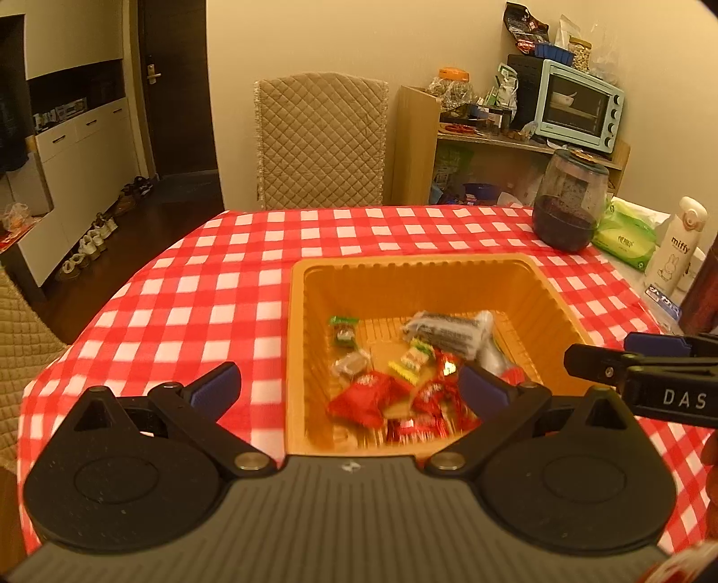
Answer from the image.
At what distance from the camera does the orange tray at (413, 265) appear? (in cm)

33.9cm

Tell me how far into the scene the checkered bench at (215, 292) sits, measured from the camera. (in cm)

38.7cm

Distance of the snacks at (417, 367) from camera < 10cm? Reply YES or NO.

NO

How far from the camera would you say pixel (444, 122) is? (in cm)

102.7cm

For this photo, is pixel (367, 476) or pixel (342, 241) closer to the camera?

Pixel (367, 476)

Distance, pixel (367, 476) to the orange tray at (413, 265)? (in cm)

29.5cm

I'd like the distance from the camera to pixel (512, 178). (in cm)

128.8cm

